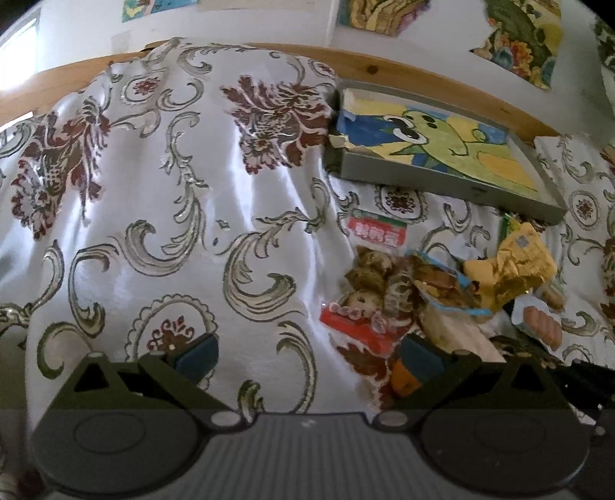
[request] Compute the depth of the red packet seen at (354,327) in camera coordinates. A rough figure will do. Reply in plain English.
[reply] Looks like 20 cm.
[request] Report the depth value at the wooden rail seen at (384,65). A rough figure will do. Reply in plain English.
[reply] That's 41 cm.
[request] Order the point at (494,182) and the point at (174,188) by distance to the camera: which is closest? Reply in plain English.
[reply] The point at (174,188) is closest.
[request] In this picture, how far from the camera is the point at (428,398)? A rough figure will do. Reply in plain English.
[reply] The point at (428,398) sits about 7 cm away.
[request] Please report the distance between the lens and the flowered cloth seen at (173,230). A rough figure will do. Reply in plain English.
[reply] Somewhere near 21 cm.
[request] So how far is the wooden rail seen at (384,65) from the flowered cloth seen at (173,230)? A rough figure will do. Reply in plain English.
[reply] Close to 46 cm.
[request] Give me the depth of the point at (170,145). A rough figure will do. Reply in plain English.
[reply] Estimated at 23 cm.
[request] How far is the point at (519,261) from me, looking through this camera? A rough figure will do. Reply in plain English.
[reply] That's 22 cm.
